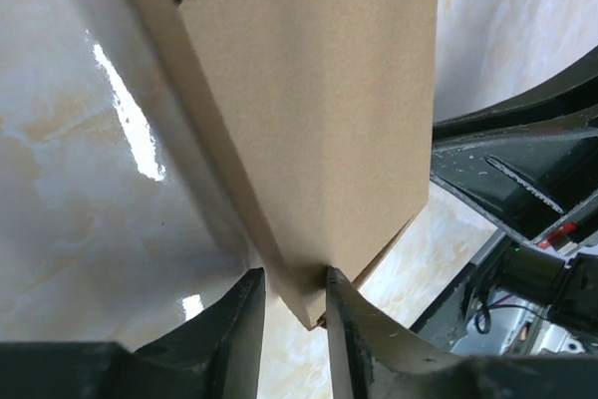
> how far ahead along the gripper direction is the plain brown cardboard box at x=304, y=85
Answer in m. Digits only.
0.011
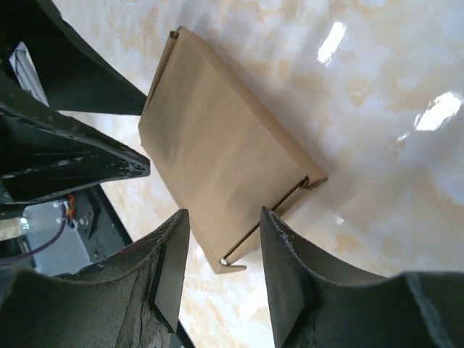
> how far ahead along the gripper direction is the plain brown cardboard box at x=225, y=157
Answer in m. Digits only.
0.035
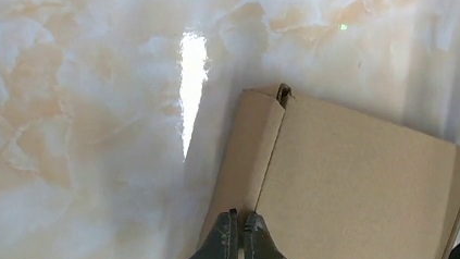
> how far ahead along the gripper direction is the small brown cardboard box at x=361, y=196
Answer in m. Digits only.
0.023
